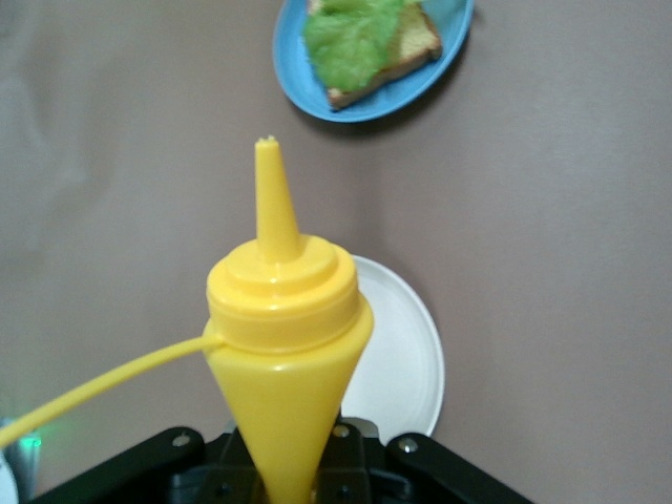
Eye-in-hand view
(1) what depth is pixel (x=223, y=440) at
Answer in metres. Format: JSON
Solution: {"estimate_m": 0.120}
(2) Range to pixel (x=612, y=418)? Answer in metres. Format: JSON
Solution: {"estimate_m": 0.289}
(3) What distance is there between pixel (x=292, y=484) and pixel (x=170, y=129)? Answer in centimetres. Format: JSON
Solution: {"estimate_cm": 47.5}
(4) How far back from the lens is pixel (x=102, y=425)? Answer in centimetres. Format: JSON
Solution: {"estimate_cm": 48.4}
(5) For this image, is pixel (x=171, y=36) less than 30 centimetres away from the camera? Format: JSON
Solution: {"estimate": false}
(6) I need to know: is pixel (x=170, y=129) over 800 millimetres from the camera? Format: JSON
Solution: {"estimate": false}
